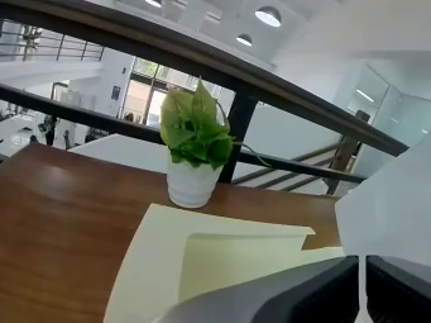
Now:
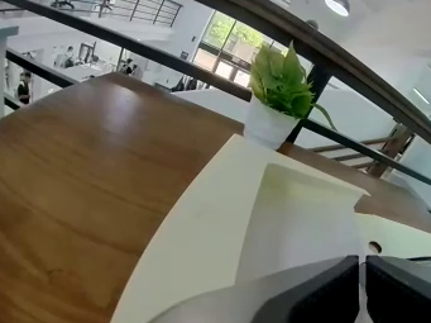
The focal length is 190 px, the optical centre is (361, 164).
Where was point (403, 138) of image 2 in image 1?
[353, 142]
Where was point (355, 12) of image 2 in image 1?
[287, 21]
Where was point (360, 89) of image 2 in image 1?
[291, 109]
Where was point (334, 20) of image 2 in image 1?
[266, 32]
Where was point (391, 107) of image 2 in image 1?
[327, 121]
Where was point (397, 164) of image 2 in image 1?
[348, 175]
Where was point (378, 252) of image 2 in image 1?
hidden
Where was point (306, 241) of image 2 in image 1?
hidden
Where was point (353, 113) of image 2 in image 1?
[298, 126]
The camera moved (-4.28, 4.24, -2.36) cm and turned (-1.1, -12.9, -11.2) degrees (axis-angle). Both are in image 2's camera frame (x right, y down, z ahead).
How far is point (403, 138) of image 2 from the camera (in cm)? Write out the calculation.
In image 1: (353, 142)
Lens distortion: small
With the camera's turn undone = (353, 142) rotated by (1.1, 12.9, 11.2) degrees = (401, 141)
Disparity in y = 141 − 138 = 3 px, too small to triangulate
Depth ≈ 259.9 cm
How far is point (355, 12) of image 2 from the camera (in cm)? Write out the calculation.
In image 1: (287, 21)
Lens distortion: too large to triangulate
Depth ≈ 414.6 cm
